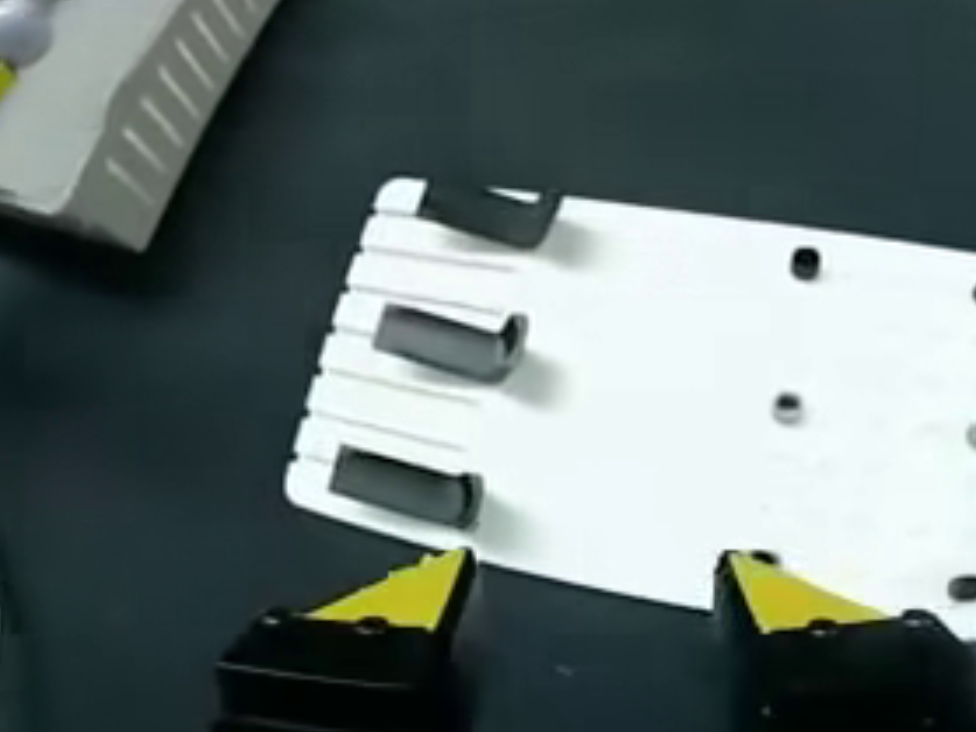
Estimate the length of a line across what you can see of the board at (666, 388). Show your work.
Real size: about 16.0 cm
Endpoints: (639, 598), (689, 212)
Size in pixels = sqrt((689 - 639)^2 + (598 - 212)^2) = 389 px
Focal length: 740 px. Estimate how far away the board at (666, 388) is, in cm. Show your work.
Distance from the camera = focal length * real size / size in pixels = 740 * 16.0 / 389 = 30.4 cm
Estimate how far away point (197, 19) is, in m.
0.367
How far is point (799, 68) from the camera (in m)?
0.348
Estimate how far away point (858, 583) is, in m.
0.245
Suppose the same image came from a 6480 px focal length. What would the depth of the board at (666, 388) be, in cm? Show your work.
Distance from the camera = focal length * real size / size in pixels = 6480 * 16.0 / 389 = 266.5 cm
